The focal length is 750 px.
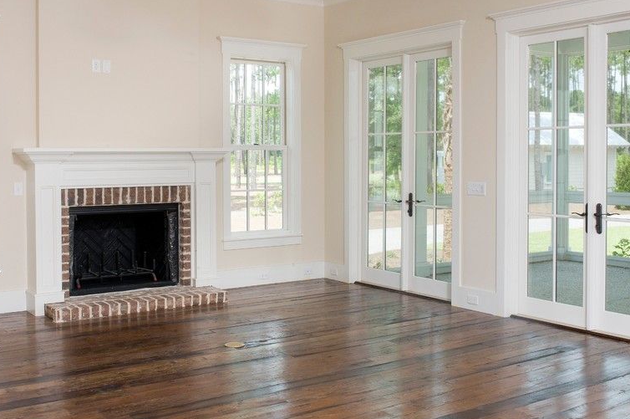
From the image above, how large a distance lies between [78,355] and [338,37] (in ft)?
14.7

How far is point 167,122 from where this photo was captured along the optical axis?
714 centimetres

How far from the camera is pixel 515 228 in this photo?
6.32 meters

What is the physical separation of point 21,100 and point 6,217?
1022 millimetres

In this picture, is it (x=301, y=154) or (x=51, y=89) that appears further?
(x=301, y=154)

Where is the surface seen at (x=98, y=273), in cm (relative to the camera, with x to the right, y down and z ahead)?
(-204, 61, 705)

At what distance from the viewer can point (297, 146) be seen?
26.6 ft

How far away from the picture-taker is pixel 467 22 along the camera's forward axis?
6.56m

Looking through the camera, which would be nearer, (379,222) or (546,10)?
(546,10)

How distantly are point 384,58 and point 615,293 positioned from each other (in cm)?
324

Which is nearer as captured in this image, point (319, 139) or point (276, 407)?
point (276, 407)

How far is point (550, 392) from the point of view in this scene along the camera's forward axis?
434 centimetres

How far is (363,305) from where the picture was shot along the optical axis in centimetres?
685

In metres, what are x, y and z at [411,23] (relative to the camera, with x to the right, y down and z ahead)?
(0.92, -1.76, 7.12)

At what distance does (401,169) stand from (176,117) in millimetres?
2249

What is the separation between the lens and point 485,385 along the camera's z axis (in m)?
4.46

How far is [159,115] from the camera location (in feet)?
23.2

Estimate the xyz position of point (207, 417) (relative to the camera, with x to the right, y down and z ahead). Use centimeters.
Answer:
(-55, 107, 388)

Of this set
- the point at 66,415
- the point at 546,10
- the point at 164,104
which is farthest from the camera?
the point at 164,104

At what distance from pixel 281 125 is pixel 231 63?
87 centimetres

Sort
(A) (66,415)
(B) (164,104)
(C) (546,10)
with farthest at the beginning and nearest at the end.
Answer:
(B) (164,104) → (C) (546,10) → (A) (66,415)

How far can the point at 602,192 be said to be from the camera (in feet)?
18.5

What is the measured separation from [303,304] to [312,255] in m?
1.49
